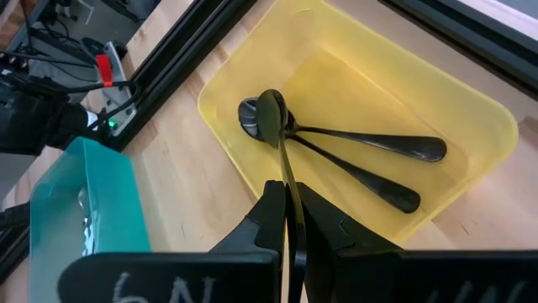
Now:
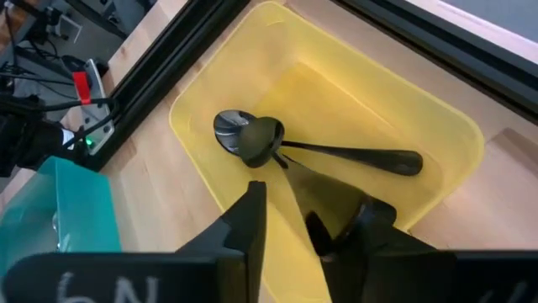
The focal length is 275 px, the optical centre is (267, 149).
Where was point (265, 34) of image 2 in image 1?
[290, 20]
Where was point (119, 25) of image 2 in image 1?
[128, 6]
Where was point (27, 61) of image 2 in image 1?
[41, 43]
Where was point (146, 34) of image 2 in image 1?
[165, 17]
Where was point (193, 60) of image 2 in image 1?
[213, 44]
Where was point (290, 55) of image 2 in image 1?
[313, 42]
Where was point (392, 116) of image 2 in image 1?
[415, 104]
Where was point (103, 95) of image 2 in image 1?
[124, 78]
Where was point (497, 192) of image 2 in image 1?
[516, 179]
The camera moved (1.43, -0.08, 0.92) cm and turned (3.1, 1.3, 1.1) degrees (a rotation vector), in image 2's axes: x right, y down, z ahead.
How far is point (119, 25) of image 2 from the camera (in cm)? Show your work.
In image 1: (128, 6)
Lens distortion: small
Corrected for the turn = (128, 6) rotated by (-3.1, -1.3, -1.1) degrees = (121, 26)
Disparity in x = 121 - 119 = 2 px, too small to triangulate
Estimated depth ≈ 237.5 cm
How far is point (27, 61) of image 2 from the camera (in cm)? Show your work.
In image 1: (41, 43)
Lens distortion: small
Corrected for the turn = (41, 43) rotated by (-3.1, -1.3, -1.1) degrees = (33, 62)
Disparity in x = 33 - 27 = 6 px, too small to triangulate
Estimated depth ≈ 115.5 cm
